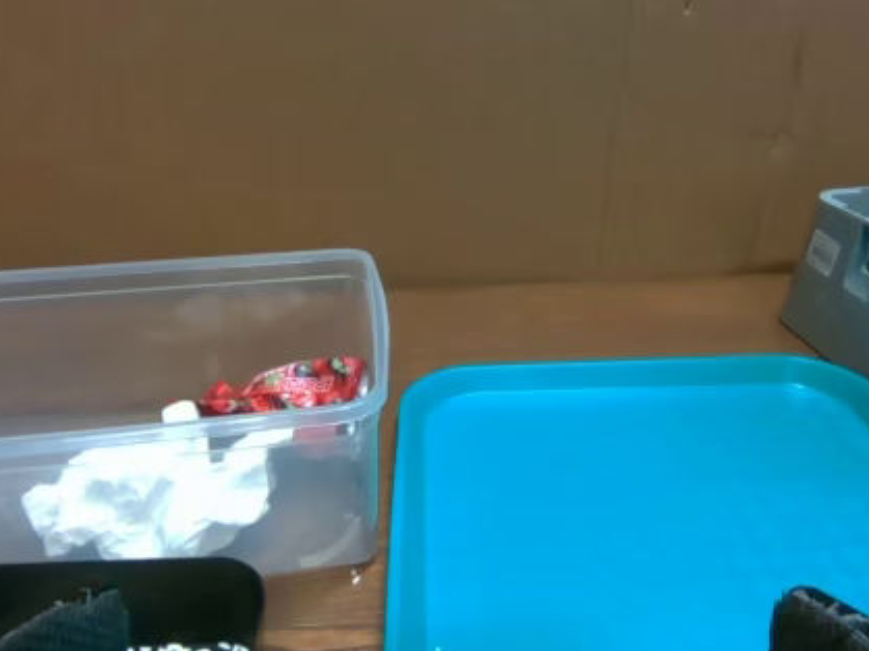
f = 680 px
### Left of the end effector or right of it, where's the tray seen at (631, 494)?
right

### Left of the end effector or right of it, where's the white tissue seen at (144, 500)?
left

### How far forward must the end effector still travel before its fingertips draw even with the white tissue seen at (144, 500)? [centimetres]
15.7

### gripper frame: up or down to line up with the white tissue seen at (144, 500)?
down

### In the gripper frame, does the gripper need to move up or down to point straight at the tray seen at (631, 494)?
down

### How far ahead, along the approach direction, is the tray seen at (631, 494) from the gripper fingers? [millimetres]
229

